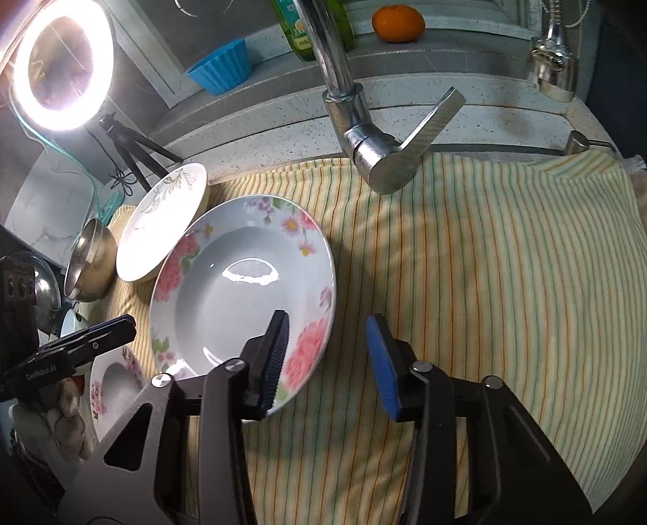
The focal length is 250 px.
Give me the range from the camera to the surface at [203, 98]. Give it in centimetres.
36.1 cm
am i right that the surface at [174, 330] is further from camera than the surface at [286, 383]
Write 1 for yes and 0 for no.
1
Which is closest to the camera between the surface at [275, 65] and the surface at [206, 276]?
the surface at [206, 276]
At what distance from the camera does the surface at [201, 264] appear? Give it in centimetres.
21.2 cm
